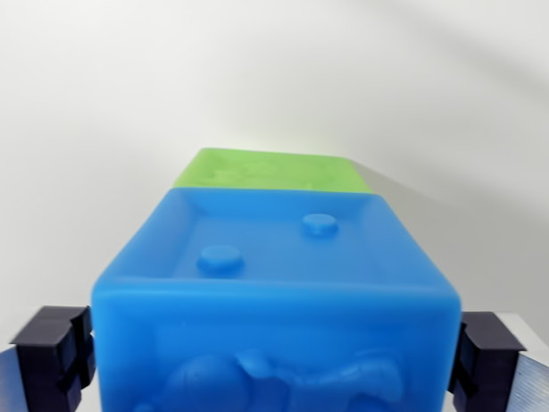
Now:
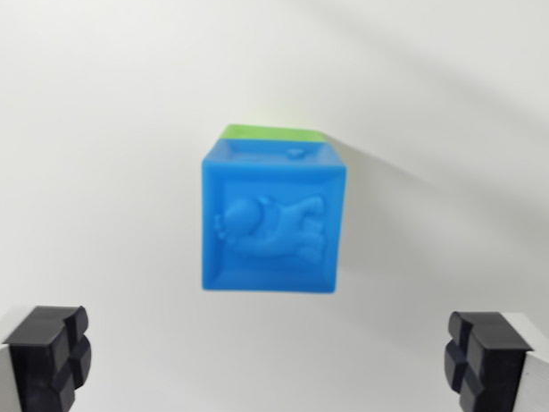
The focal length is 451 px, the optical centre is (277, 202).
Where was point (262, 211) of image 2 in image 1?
[250, 391]
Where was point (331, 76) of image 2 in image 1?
[371, 69]
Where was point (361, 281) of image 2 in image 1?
hidden
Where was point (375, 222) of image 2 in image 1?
hidden
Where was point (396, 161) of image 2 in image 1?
[473, 205]
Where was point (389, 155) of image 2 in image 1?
[462, 197]
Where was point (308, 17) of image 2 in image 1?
out of view
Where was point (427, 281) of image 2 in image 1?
hidden
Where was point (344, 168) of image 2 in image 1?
[459, 297]
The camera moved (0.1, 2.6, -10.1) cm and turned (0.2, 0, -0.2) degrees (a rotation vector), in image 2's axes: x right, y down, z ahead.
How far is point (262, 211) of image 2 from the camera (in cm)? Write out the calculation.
In image 1: (250, 391)
Lens distortion: small
Without the rotation = (250, 391) rotated by (-0.2, 0, 0.2) degrees = (249, 393)
Disparity in y = 393 − 211 = 182 px
Pixels from centre = 393 − 202 = 191 px
Depth = (focal length × move down − pixels from centre × move ahead) ÷ disparity = (451 × 2.6 − 191 × (-10.1)) ÷ 182 = (1172.6 − (-1929.1)) ÷ 182 = 3101.7 ÷ 182 = 17.0 cm
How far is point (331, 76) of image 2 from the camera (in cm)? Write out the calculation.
In image 1: (371, 69)
Lens distortion: small
Without the rotation = (371, 69) rotated by (-0.2, 0, 0.2) degrees = (371, 71)
Disparity in x = 371 − 331 = 40 px
Pixels from centre = 371 − 277 = 94 px
Depth = (focal length × move right − pixels from centre × move ahead) ÷ disparity = (451 × 0.1 − 94 × (-10.1)) ÷ 40 = (45.1 − (-949.4)) ÷ 40 = 994.5 ÷ 40 = 24.9 cm
